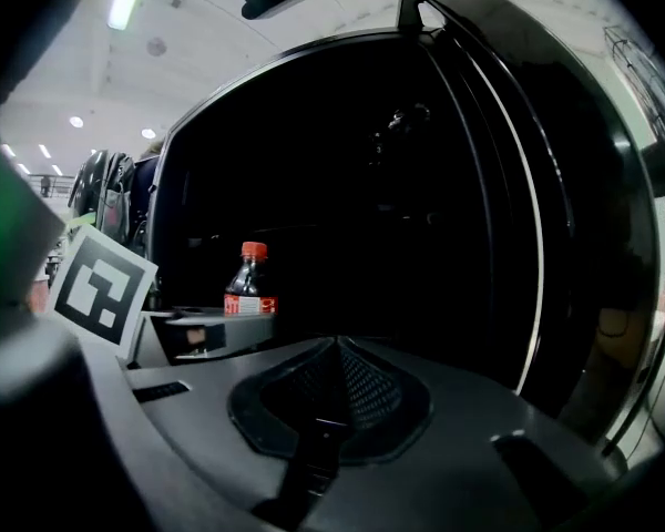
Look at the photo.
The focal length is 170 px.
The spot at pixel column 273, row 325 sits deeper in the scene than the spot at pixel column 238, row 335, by 3.4 centimeters.
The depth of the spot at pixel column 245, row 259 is 19.3 centimeters.
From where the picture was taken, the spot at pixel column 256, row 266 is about 19.2 centimeters away.
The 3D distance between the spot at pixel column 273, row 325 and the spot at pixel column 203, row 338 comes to 7.3 centimeters.
